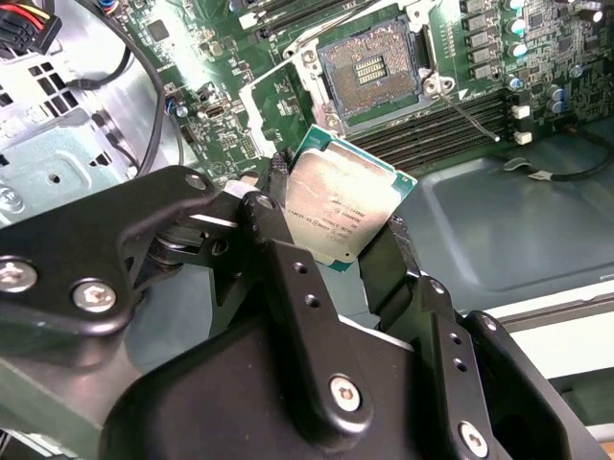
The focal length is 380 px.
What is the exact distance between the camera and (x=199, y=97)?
0.268 meters

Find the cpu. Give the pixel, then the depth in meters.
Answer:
(346,207), 0.145 meters

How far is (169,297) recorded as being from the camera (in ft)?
0.984

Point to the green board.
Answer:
(289, 120)

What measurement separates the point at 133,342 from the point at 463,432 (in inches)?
10.09

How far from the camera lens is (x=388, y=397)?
0.076 meters

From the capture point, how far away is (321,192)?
0.465 ft

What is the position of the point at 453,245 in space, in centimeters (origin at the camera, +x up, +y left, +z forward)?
(-1.1, -9.0, 23.1)

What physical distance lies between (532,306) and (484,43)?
0.171 m

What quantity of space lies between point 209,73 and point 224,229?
0.625 ft

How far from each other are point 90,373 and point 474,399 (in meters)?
0.073

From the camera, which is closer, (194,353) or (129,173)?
(194,353)

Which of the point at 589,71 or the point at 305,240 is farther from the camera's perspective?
the point at 589,71

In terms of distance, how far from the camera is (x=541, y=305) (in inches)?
6.72

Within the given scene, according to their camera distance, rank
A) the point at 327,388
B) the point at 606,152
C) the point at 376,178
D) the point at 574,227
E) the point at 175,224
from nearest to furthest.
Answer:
the point at 327,388
the point at 175,224
the point at 376,178
the point at 574,227
the point at 606,152

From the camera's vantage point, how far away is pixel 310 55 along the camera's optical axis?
9.66 inches

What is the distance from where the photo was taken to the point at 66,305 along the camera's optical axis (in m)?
0.058

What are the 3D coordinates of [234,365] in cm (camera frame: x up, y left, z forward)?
(-2.4, 1.2, 6.5)

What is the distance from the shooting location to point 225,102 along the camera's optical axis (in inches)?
10.61
